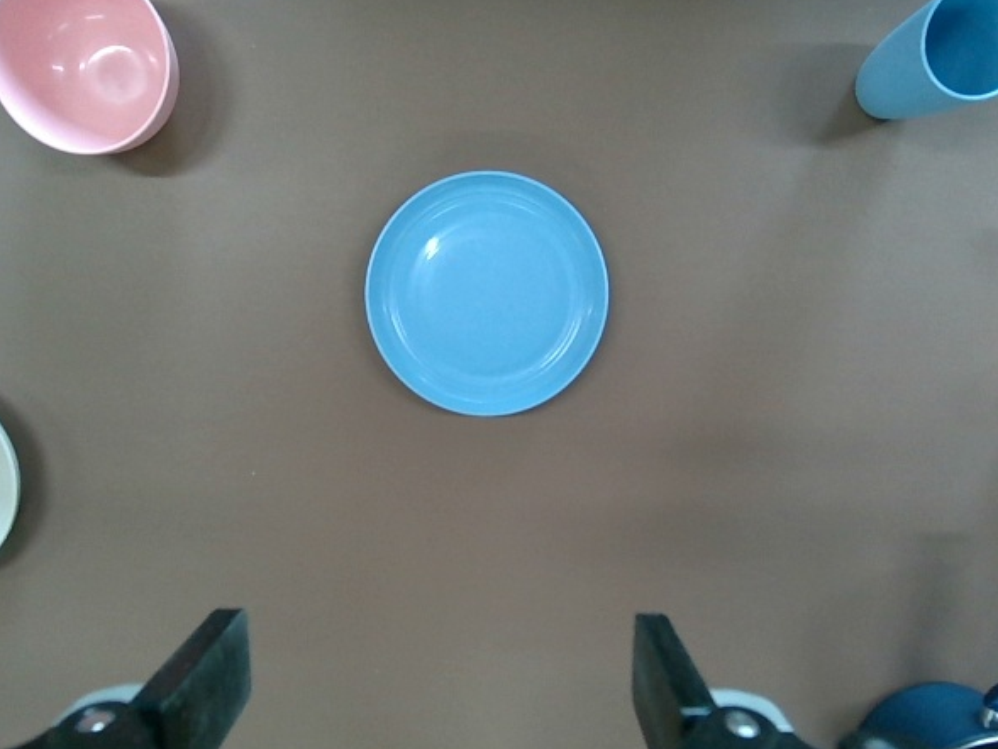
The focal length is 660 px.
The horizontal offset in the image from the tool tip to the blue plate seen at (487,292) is 1.2 centimeters to the right.
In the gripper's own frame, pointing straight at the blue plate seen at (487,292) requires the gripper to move up.
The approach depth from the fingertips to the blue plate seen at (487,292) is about 40.4 centimeters.
